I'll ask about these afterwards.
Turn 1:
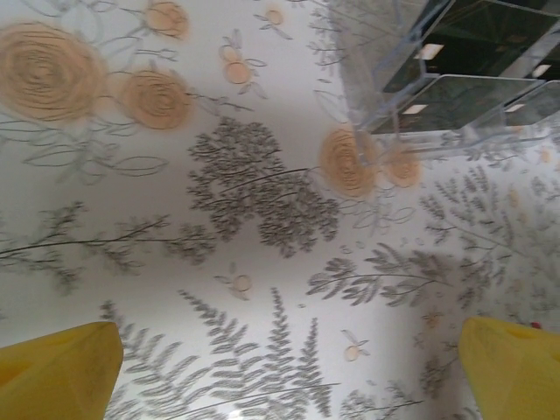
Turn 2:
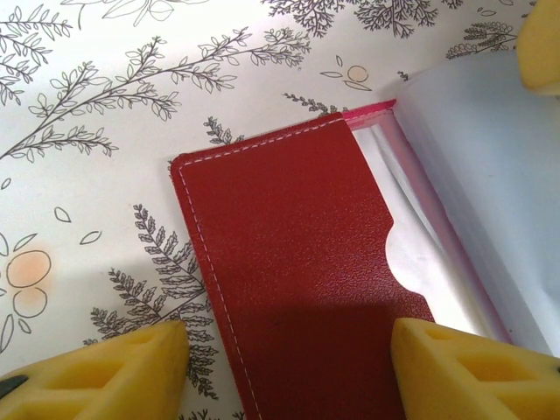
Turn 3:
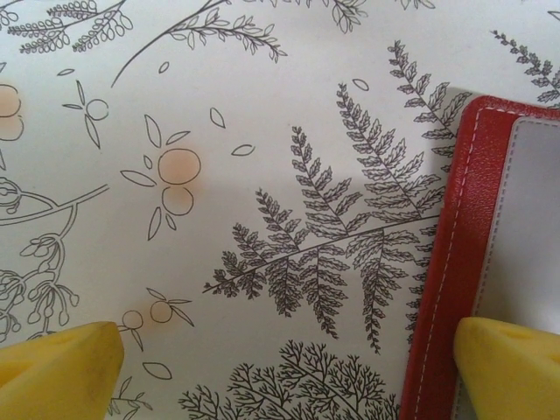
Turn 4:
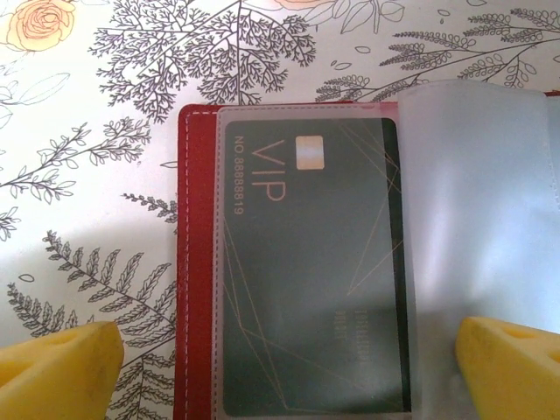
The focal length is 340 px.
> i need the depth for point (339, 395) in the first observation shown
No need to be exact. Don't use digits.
seventeen centimetres
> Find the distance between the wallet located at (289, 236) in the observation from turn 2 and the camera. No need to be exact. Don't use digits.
ten centimetres
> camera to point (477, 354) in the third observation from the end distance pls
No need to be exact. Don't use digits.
seven centimetres
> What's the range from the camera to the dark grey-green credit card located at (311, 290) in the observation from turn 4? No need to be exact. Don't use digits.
ten centimetres
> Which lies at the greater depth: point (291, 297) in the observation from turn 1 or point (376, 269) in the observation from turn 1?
point (376, 269) in the observation from turn 1
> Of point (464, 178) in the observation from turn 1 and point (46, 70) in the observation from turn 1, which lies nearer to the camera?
point (46, 70) in the observation from turn 1
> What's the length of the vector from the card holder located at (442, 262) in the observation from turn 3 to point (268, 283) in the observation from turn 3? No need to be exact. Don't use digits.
five centimetres
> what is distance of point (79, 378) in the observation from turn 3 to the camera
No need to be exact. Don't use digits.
eight centimetres
